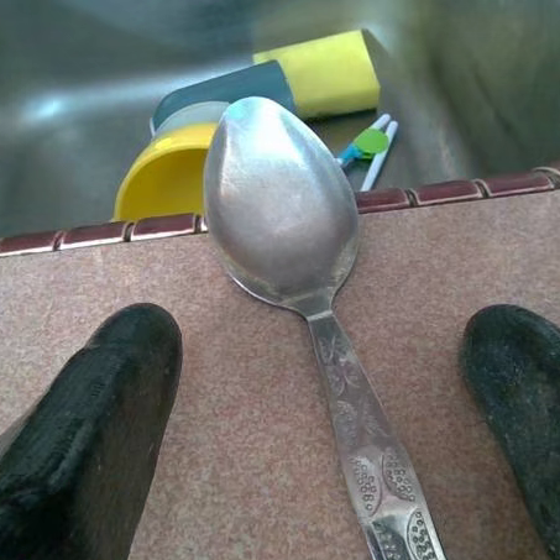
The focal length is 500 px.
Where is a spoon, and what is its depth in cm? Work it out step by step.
Location: (281, 207)
Edges: (251, 98), (369, 551)
Span in the image = sqrt((369 - 251)**2 + (551 - 98)**2) = 468 px
Actual span ~ 10.0 cm
Distance = focal length * actual span / span in the image = 500 * 10.0 / 468 = 10.7 cm
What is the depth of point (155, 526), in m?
0.090
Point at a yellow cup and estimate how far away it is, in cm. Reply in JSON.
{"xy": [162, 184], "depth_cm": 25.9}
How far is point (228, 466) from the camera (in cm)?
9.5
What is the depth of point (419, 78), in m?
0.376
